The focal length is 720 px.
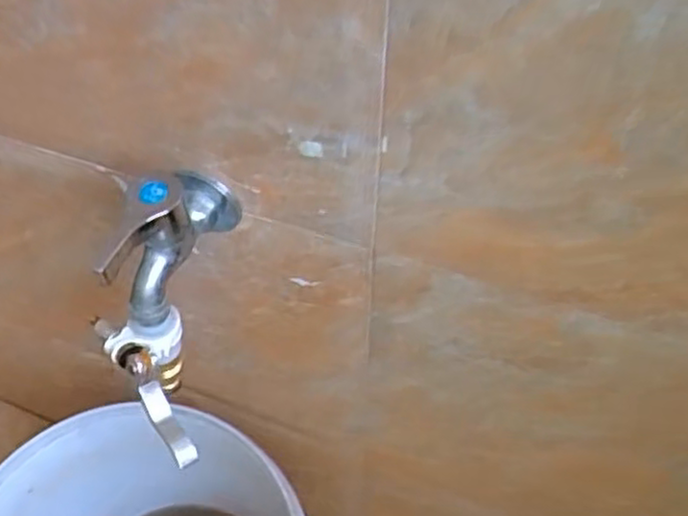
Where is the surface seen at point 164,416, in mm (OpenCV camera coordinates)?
(-97, 86, 382)

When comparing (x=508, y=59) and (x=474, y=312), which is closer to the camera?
(x=508, y=59)

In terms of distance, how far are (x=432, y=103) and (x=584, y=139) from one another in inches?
2.43

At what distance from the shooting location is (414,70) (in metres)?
0.290

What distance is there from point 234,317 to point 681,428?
0.291 m

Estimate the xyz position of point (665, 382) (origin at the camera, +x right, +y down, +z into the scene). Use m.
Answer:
(0.167, 0.065, 0.384)

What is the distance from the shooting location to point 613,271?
33.4 cm

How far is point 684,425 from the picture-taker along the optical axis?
0.404 metres

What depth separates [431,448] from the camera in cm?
55.5

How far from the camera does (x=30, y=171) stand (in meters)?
0.466

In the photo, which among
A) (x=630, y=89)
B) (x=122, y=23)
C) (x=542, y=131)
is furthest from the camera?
(x=122, y=23)

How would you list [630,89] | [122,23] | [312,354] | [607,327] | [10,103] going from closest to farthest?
1. [630,89]
2. [122,23]
3. [607,327]
4. [10,103]
5. [312,354]

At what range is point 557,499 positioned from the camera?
537 mm

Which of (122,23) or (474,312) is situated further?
(474,312)

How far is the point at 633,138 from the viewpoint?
27.7 cm

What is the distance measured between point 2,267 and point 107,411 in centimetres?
15.5

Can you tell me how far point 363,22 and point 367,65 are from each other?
21 millimetres

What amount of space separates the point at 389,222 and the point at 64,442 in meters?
0.425

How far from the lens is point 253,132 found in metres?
0.351

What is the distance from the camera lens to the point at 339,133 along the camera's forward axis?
0.331 metres

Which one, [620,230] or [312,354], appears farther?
[312,354]

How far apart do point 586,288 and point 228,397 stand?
38.3 centimetres

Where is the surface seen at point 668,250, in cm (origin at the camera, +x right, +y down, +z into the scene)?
(13.7, -0.3, 31.2)
